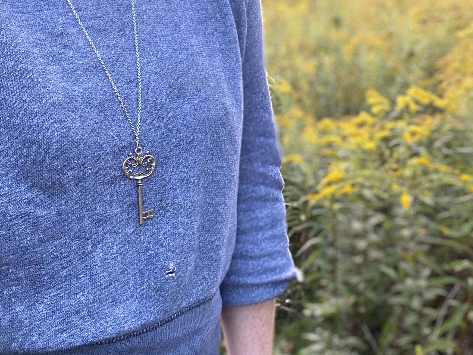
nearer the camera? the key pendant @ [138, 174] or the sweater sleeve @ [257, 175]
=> The key pendant
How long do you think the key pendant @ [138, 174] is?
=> 67 millimetres
